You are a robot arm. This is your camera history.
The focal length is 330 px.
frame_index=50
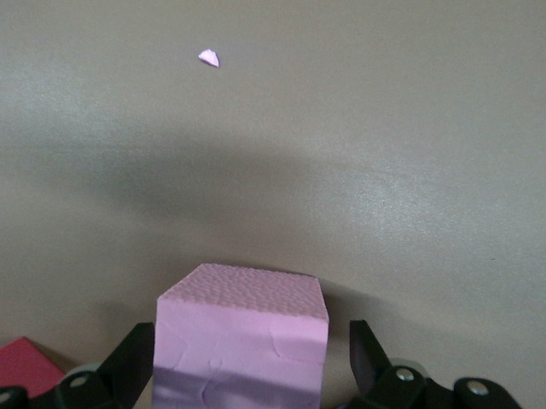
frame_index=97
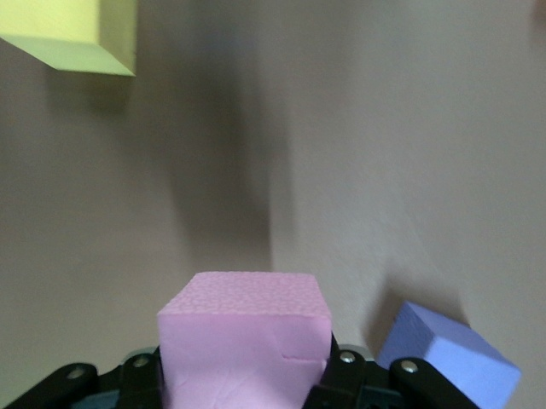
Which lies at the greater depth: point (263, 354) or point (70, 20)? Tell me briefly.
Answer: Point (70, 20) lies farther out.
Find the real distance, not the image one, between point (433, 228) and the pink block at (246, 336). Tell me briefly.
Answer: Just about 20.0 centimetres.
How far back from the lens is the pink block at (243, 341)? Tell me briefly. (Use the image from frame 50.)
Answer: About 10.8 centimetres.
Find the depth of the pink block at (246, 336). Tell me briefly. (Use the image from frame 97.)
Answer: Close to 10.7 centimetres.
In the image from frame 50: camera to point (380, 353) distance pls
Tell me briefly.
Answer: Roughly 11.9 centimetres from the viewpoint.
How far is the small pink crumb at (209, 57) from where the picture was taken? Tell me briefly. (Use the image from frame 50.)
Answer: Its depth is about 16.5 centimetres.
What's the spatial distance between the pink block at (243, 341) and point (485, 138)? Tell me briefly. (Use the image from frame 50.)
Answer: The distance is about 14.9 centimetres.
